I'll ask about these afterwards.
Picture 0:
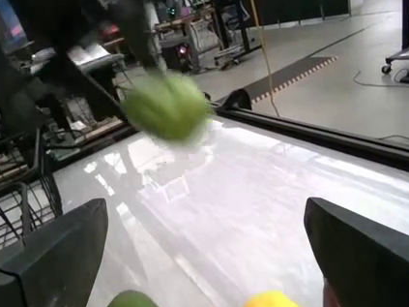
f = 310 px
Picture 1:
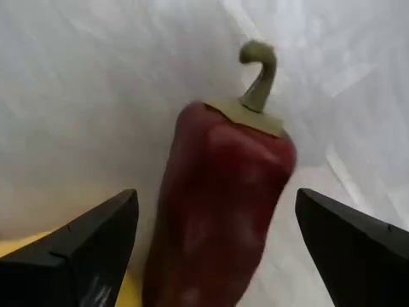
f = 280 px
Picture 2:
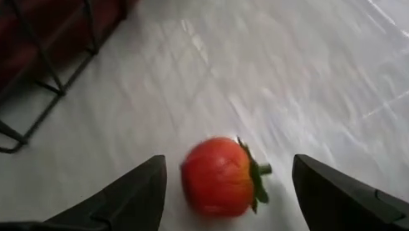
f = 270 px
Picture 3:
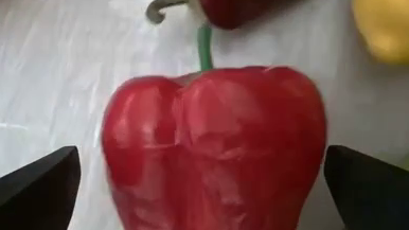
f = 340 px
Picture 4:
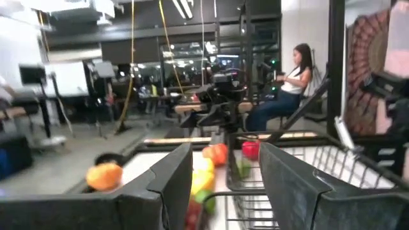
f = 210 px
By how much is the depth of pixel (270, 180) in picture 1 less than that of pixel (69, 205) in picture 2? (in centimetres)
3 centimeters
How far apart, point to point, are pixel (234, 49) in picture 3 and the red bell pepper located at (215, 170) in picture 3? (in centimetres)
7 centimeters
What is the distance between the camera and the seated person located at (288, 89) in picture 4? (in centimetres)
256 centimeters
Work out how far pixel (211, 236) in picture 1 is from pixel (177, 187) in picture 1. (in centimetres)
2 centimeters
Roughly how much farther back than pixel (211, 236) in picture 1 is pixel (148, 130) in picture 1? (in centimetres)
2 centimeters
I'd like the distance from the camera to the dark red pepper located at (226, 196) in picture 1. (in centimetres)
8 centimeters
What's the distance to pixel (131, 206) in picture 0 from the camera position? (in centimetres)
45 centimeters
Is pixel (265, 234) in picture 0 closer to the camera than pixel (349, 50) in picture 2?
no
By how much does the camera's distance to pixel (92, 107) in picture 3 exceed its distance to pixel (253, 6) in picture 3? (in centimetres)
3 centimeters
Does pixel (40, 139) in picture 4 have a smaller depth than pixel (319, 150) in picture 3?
no
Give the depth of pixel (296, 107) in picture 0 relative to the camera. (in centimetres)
297 centimeters
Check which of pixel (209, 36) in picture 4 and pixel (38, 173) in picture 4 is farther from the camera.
pixel (209, 36) in picture 4
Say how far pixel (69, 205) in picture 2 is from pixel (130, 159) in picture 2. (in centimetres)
3 centimeters
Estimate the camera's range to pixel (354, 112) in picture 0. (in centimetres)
259 centimeters
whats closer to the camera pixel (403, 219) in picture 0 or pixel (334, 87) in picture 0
pixel (403, 219) in picture 0
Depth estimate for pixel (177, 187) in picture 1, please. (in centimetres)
9 centimeters
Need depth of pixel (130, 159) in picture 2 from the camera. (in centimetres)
12 centimeters
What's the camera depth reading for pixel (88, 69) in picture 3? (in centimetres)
15 centimeters
